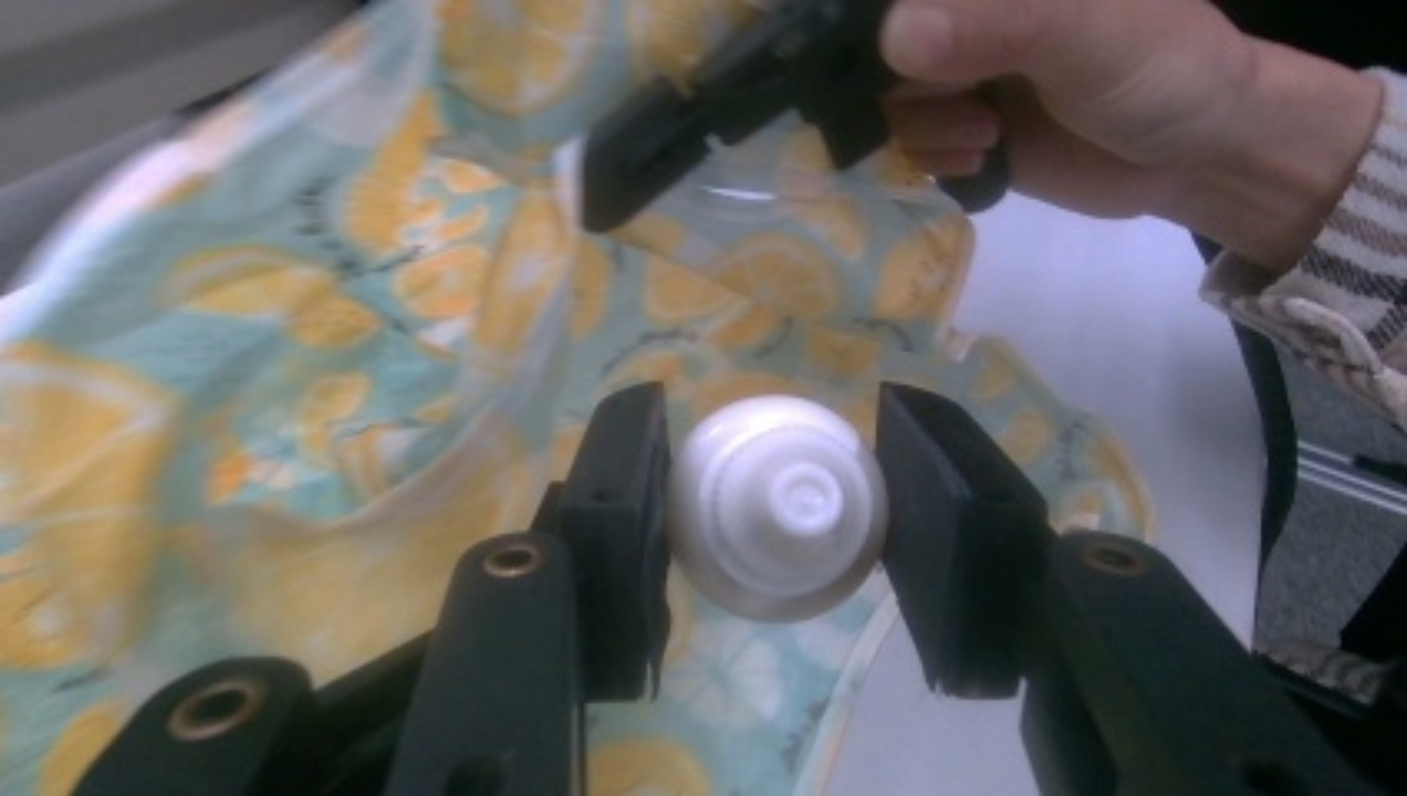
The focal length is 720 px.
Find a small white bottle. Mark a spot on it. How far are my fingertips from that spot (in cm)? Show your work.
Where the fingertips would meet: pixel (765, 446), depth ≈ 11.4 cm
Small white bottle: pixel (778, 499), depth ≈ 8.7 cm
Ahead = object depth - fingertip depth = 8.7 - 11.4 = -2.7 cm
Right of the fingertips ≈ -0.1 cm
Down from the fingertips ≈ 0.5 cm
Distance = √(ahead² + right² + down²) = √((-2.7)² + (-0.1)² + 0.5²) = 2.7 cm
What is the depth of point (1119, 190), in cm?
21.9
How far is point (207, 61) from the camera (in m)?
1.383
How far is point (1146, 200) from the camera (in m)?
0.220
